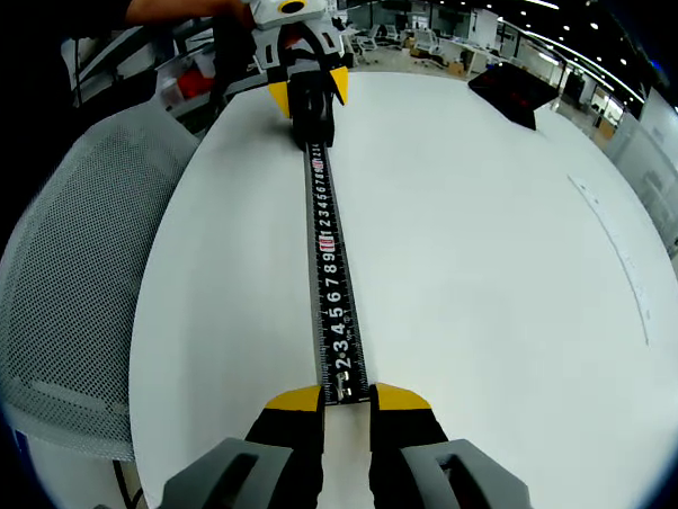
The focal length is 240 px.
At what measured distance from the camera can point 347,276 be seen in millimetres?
153

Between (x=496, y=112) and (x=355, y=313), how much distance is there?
0.457 meters

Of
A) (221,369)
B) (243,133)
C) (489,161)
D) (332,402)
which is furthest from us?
(243,133)

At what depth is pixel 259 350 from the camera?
135 millimetres

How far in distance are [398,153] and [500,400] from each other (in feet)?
0.794

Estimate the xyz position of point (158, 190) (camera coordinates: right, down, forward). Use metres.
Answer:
(-0.248, -0.091, 0.250)

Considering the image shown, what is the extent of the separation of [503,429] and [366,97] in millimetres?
446

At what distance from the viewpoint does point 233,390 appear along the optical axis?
0.398 ft

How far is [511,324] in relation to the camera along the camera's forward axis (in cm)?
13.0

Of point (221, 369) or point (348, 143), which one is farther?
point (348, 143)

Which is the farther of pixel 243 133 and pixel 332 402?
pixel 243 133

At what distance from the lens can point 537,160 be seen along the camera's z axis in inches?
9.30

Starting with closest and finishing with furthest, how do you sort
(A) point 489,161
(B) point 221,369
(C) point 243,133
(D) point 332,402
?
(D) point 332,402 < (B) point 221,369 < (A) point 489,161 < (C) point 243,133

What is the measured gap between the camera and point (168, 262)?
7.07 inches

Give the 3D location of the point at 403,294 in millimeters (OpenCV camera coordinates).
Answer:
(42, 26, 150)

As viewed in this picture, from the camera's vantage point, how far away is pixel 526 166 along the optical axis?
0.226 metres

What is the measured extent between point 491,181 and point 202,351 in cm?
30.2

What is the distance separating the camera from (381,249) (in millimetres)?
170

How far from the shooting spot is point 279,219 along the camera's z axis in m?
0.194

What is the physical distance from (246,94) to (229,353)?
56.3 centimetres

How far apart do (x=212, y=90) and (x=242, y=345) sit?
1.192m

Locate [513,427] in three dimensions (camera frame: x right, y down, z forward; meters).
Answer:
(0.112, 0.110, 0.091)
